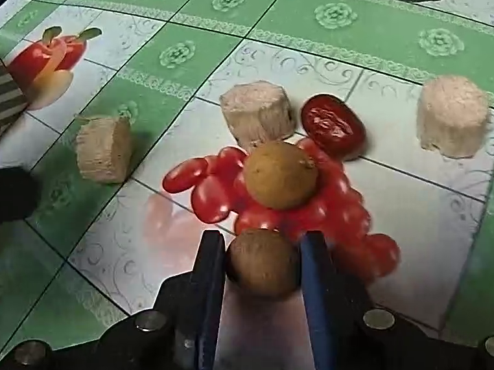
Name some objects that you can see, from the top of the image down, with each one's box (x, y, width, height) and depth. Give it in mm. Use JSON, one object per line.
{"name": "beige cylindrical piece", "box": [417, 75, 72, 83], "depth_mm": 130}
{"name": "beige cylindrical piece", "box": [220, 81, 76, 70], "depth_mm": 147}
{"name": "red dried date", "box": [301, 94, 65, 65], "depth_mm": 141}
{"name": "beige cylindrical piece", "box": [75, 117, 58, 66], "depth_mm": 151}

